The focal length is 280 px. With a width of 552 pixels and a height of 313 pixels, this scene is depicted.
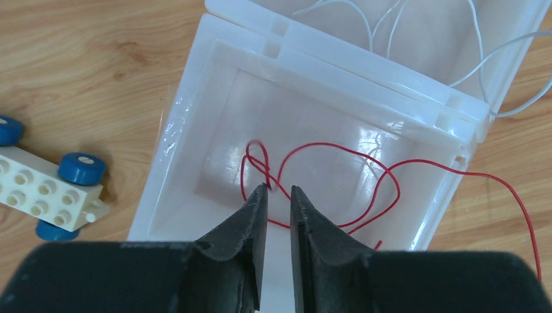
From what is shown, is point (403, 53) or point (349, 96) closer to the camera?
point (349, 96)

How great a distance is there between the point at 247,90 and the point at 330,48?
0.090m

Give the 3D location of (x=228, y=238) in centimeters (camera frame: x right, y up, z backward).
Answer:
(-1.5, -2.3, -8.0)

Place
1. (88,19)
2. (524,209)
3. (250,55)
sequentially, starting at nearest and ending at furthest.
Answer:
(250,55)
(88,19)
(524,209)

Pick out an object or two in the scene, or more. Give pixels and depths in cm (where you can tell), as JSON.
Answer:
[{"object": "red cable", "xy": [325, 144]}, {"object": "white box", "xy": [189, 124], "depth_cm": 13.5}, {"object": "white cable", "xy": [480, 45]}]

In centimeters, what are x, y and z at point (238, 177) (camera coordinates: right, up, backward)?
(-3.2, -1.4, -21.5)

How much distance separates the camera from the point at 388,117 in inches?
5.56

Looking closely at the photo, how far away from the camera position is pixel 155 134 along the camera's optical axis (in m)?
0.212

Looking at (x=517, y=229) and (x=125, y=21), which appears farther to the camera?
(x=517, y=229)

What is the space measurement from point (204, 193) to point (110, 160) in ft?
0.251

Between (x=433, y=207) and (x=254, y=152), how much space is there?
12.8 cm

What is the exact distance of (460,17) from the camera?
0.655ft

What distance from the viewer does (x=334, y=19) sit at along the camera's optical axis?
19.9cm

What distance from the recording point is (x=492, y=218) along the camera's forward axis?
22.8 centimetres

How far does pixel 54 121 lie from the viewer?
208mm

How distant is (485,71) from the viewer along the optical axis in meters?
0.168

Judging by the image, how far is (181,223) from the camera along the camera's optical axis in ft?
0.721

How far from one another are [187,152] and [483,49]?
19.1 cm
